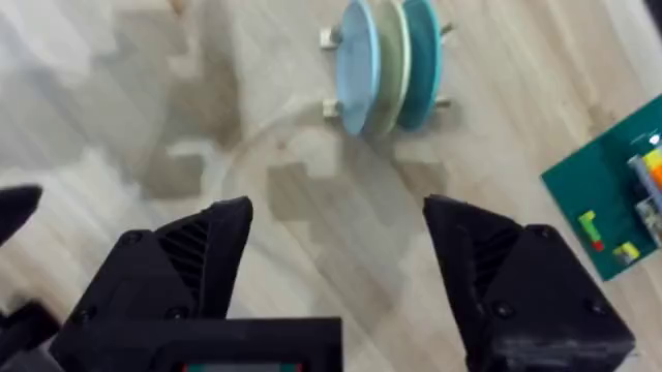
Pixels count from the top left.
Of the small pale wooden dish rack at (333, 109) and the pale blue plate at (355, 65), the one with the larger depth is the small pale wooden dish rack.
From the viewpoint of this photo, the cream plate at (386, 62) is 29.5 centimeters away.
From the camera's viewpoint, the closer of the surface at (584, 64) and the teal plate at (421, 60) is the teal plate at (421, 60).
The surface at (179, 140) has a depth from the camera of 39.4 centimeters.
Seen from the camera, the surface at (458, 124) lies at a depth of 40.8 centimeters.
